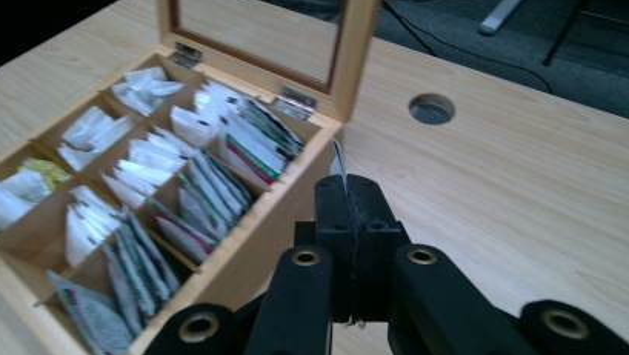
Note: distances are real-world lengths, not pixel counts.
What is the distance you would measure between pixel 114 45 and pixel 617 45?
1760 mm

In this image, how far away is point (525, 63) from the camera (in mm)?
1324

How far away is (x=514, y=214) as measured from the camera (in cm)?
28.7

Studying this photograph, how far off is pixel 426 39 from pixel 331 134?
141.8 centimetres

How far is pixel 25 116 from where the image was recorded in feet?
1.363

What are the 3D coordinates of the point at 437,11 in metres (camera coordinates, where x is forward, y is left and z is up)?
(1.576, -0.584, 0.789)

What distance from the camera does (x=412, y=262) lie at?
0.069 metres

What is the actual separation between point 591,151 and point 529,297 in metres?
0.169

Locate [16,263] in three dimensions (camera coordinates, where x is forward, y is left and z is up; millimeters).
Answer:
(232, 207, -60)

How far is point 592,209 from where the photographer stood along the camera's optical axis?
283 mm

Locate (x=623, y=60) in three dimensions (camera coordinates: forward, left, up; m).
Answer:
(1.276, -1.190, 0.450)

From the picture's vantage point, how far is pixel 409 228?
28.8 centimetres

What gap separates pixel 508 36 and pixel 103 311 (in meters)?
1.709

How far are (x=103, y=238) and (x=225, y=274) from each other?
0.086 meters

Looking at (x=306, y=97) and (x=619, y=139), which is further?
(x=619, y=139)

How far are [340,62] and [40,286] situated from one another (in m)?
0.260

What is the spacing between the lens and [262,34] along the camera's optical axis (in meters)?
0.380

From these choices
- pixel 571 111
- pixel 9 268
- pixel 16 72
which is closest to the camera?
pixel 9 268

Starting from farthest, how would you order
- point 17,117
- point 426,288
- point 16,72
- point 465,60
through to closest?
point 465,60 → point 16,72 → point 17,117 → point 426,288

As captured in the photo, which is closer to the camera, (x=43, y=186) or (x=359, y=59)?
(x=359, y=59)

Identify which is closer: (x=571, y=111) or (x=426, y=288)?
(x=426, y=288)

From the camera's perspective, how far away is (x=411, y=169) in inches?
12.67

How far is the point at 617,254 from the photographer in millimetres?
261
